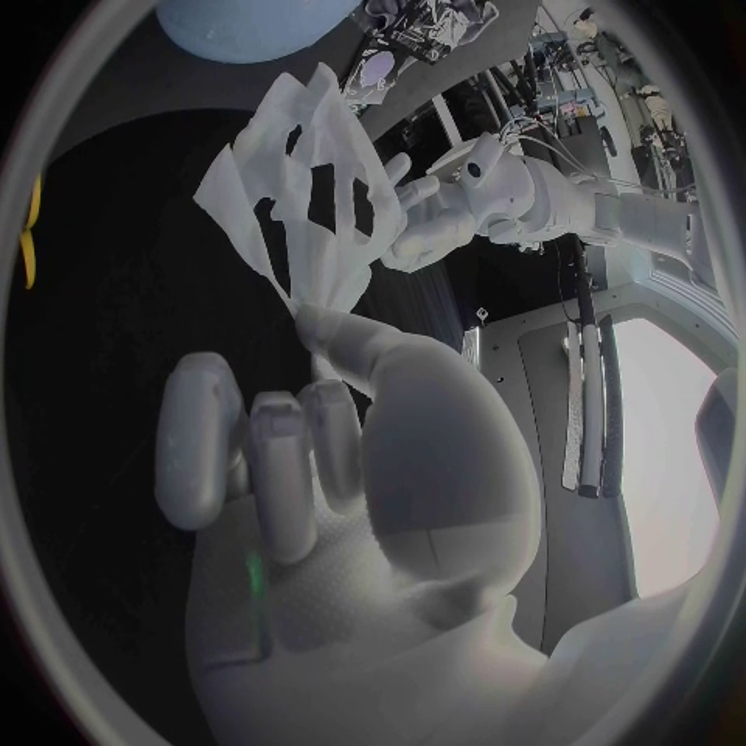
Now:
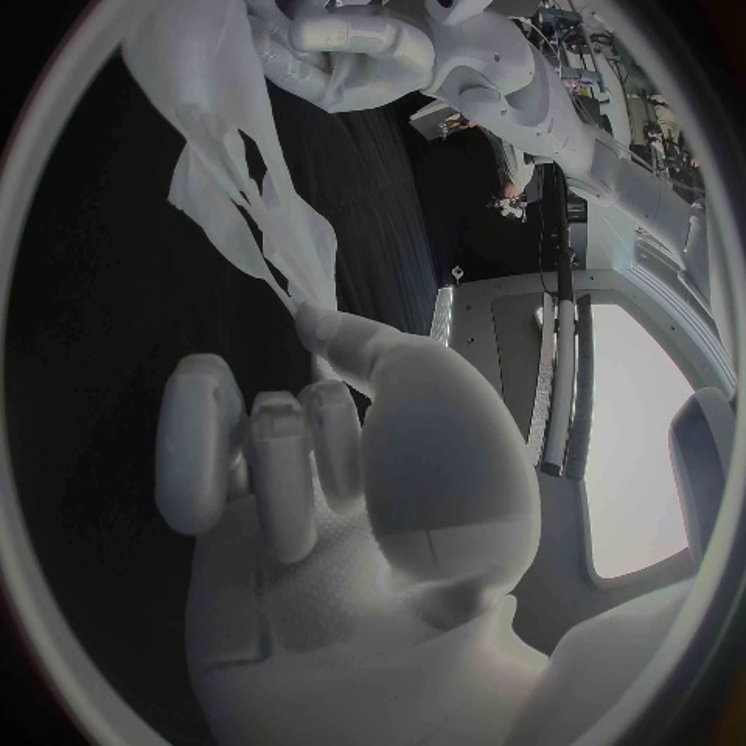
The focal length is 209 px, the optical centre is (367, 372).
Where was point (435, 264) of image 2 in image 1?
[460, 309]
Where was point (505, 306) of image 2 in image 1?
[532, 341]
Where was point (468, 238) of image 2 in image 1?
[490, 278]
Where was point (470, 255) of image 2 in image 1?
[493, 297]
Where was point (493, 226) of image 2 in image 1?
[512, 262]
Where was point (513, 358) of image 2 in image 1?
[544, 392]
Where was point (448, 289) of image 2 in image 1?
[474, 331]
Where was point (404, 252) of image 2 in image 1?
[430, 300]
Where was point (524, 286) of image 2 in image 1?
[548, 318]
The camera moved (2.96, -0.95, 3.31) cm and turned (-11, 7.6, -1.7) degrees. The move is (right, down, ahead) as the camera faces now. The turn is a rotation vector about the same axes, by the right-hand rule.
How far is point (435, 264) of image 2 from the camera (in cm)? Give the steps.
Match in image 1: (460, 309)
Lens distortion: too large to triangulate
Depth ≈ 276.9 cm
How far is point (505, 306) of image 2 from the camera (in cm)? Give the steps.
Match in image 1: (532, 341)
Lens distortion: too large to triangulate
Depth ≈ 212.6 cm
